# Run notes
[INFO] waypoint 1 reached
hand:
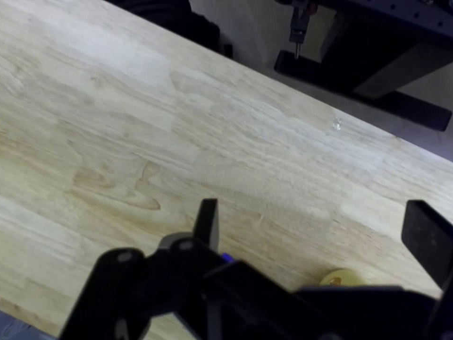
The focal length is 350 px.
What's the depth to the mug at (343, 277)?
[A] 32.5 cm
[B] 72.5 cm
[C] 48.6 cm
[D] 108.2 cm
C
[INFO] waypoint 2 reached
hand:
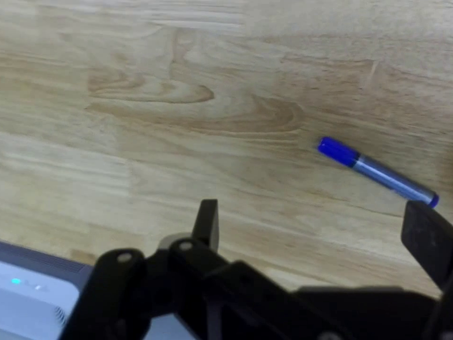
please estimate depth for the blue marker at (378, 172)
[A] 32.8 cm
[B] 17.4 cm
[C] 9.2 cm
A
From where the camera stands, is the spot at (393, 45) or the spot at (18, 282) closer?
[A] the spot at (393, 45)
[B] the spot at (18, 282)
A
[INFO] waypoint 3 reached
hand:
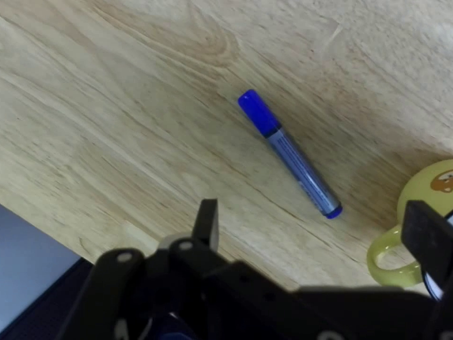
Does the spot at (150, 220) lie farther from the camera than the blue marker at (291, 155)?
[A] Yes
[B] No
A
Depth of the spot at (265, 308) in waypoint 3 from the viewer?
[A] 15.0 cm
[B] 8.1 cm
B
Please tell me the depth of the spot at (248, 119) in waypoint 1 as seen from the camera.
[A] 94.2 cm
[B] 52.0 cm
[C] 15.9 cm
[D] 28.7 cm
B
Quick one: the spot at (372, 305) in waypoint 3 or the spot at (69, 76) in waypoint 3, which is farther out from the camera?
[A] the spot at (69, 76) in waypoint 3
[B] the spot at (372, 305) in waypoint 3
A
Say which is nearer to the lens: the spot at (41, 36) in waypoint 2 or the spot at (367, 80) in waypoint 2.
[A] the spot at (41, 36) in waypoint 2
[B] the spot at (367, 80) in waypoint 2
B
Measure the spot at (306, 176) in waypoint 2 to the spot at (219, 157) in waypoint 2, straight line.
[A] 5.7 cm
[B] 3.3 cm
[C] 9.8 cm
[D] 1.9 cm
C
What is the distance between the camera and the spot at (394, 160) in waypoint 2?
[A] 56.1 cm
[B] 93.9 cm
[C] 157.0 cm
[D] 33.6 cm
D
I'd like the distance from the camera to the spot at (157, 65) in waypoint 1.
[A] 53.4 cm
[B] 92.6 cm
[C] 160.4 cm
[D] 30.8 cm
A
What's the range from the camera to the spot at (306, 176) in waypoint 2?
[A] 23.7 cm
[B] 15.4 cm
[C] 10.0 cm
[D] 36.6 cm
D
